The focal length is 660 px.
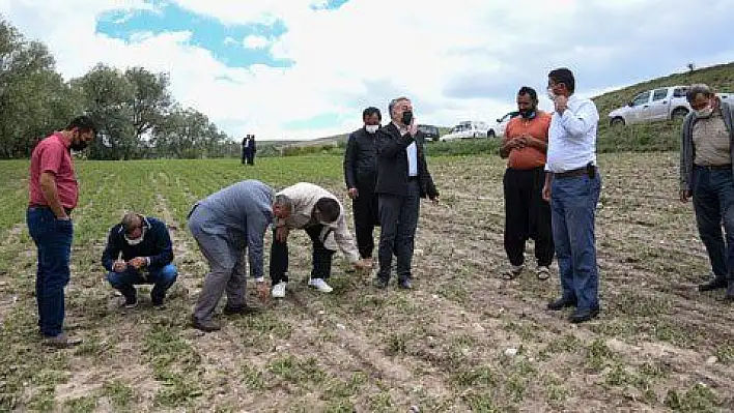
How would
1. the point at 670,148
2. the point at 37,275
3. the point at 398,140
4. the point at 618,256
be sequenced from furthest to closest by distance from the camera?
the point at 670,148 → the point at 618,256 → the point at 398,140 → the point at 37,275

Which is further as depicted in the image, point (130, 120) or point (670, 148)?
point (130, 120)

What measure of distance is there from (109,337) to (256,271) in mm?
1305

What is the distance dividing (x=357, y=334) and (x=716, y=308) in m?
2.96

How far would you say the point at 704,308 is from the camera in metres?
5.42

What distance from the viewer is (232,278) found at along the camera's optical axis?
5.86 m

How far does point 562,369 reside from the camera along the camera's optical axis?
430 cm

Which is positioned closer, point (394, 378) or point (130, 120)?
point (394, 378)

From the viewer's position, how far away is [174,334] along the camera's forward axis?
5.32 meters

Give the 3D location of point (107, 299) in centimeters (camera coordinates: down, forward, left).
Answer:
(93, 658, 259)

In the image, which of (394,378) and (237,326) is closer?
(394,378)

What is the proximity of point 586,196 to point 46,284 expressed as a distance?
4.34 metres

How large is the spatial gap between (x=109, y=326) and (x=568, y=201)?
4.01 meters

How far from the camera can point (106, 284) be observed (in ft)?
23.7

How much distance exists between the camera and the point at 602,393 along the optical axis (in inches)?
154

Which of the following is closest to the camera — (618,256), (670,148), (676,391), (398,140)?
(676,391)

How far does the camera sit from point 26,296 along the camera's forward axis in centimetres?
674

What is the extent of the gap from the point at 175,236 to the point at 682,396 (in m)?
8.14

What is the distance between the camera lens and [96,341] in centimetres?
526

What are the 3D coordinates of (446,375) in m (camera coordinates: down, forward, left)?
(1.10, 4.29, -0.52)

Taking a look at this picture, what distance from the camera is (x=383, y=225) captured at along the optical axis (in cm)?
645

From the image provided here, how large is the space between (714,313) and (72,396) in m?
4.81

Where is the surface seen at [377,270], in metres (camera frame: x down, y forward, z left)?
(0.72, 7.37, -0.12)
